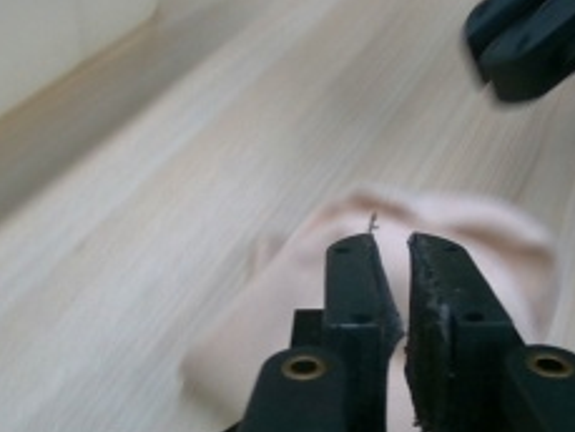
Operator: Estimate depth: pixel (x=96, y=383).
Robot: 155 mm.
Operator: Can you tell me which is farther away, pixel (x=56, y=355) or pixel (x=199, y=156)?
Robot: Pixel (x=199, y=156).
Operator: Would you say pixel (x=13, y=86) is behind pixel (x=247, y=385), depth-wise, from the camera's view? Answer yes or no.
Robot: Yes.
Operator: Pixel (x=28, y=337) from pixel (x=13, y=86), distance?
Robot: 83 mm.
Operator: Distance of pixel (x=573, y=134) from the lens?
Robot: 245 mm.
